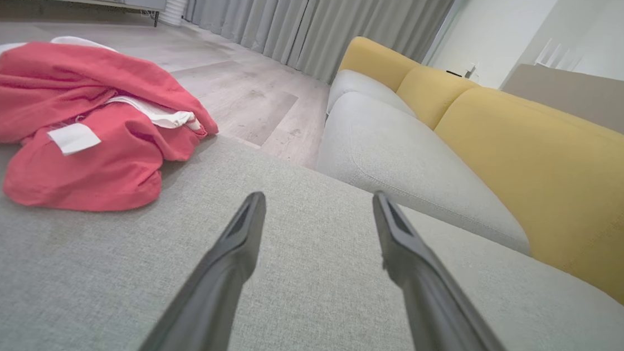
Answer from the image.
More than 8 meters between the camera and the point at (293, 38)? (yes/no) Answer: no
Between the point at (269, 69) and the point at (496, 23), what's closest to the camera? Answer: The point at (496, 23) is closer.
How far off is the point at (293, 38) from the point at (269, 69) (metres)? Answer: I'd say 0.79 meters.
Work out how far the point at (140, 181) is from the camera's viewpoint. (in metres) Answer: Somewhere near 0.23 meters.
What's the depth of the point at (263, 82) in this frame (metres)? Answer: The point at (263, 82) sits about 2.31 meters away.
please estimate depth for the point at (502, 66)
(in metres) Answer: It's 1.74 meters away.
How far apart are the point at (496, 23) and the point at (140, 181) in real space, point to point (metres)? Answer: Approximately 2.66 meters.
How far does the point at (407, 93) lie from the point of view of this shot (metres)? Answer: The point at (407, 93) sits about 2.33 meters away.
